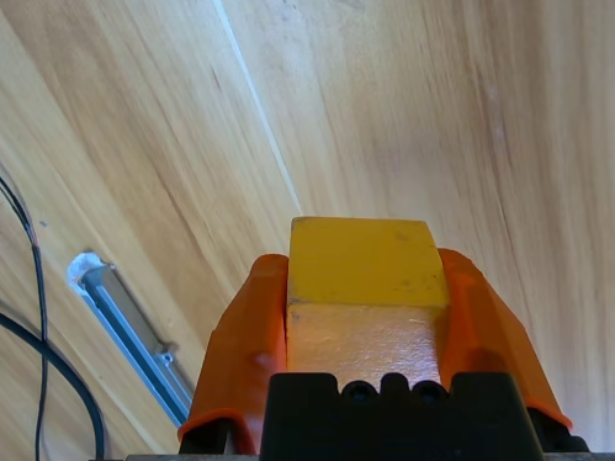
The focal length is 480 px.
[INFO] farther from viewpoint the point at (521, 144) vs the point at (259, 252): the point at (259, 252)
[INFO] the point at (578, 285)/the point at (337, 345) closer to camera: the point at (337, 345)
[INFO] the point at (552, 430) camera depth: 8.8 centimeters
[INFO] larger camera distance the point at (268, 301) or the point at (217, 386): the point at (268, 301)
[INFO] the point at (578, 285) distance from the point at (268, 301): 20.1 centimeters
